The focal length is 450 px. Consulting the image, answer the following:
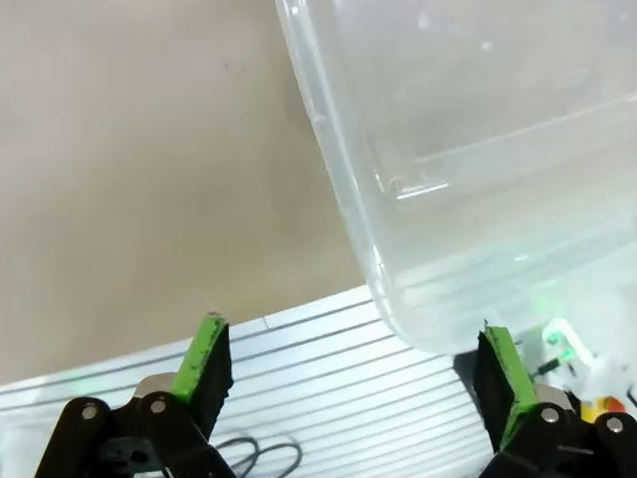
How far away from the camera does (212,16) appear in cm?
20.0

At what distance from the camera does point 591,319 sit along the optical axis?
471 millimetres

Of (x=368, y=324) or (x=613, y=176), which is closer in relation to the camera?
(x=613, y=176)

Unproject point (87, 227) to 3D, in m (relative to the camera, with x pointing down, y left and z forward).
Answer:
(-0.006, 0.136, 0.243)

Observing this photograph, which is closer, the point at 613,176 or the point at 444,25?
the point at 444,25

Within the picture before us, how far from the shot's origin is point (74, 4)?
18.3cm

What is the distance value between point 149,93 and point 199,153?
42 mm

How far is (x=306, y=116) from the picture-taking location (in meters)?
0.233

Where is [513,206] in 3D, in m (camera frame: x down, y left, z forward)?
(-0.021, -0.128, 0.278)

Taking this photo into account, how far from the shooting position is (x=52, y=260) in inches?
9.79

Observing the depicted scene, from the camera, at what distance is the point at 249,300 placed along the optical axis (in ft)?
0.930

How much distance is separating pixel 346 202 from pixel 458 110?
3.29 inches

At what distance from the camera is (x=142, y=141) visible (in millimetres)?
225

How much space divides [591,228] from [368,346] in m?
0.294

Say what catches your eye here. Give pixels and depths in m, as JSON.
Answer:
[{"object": "tub", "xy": [490, 103], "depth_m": 0.243}]

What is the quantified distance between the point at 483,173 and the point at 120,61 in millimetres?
218

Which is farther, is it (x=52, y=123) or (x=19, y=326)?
(x=19, y=326)

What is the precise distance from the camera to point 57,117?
0.687ft
